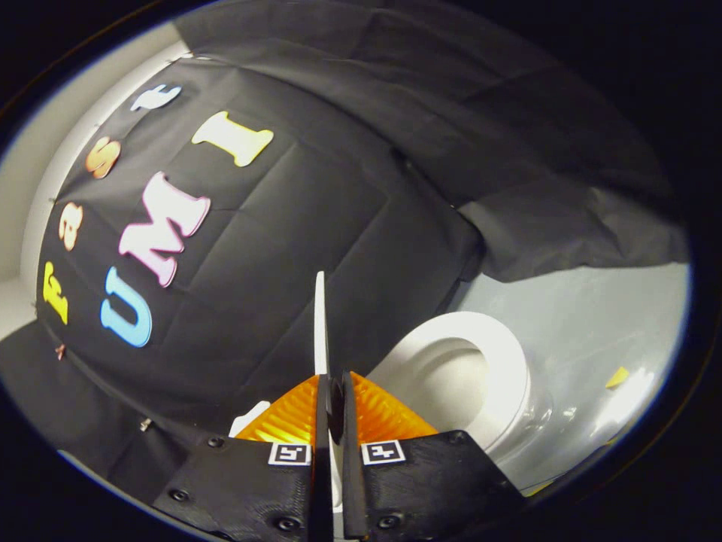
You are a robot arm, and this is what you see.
What distance separates the point at (198, 306) from the camera?
A) 17.2 cm
B) 8.7 cm
C) 34.3 cm
D) 68.1 cm
-> D
Of the two, the point at (180, 291) and the point at (518, 176), which one is farther back?
A) the point at (518, 176)
B) the point at (180, 291)
-> B
Kindly provide the distance between the point at (198, 306) and the point at (300, 308).
A) 69.0 cm
B) 35.4 cm
-> B
Report the depth value at the point at (292, 410).
A) 2.5 cm
B) 4.8 cm
C) 9.5 cm
-> C
From the camera, how far is the point at (300, 308)?
A) 123.7 cm
B) 74.2 cm
-> B
Need depth of the point at (331, 238) from the camera.
A) 211.7 cm
B) 42.9 cm
C) 73.1 cm
D) 124.4 cm
-> C
camera to the point at (258, 334) distance pls
A) 73.2 cm
B) 39.5 cm
-> A
How far apart, point to point, are the point at (180, 291) and the point at (258, 334)?
A) 32.2 cm
B) 14.7 cm
C) 6.7 cm
-> A
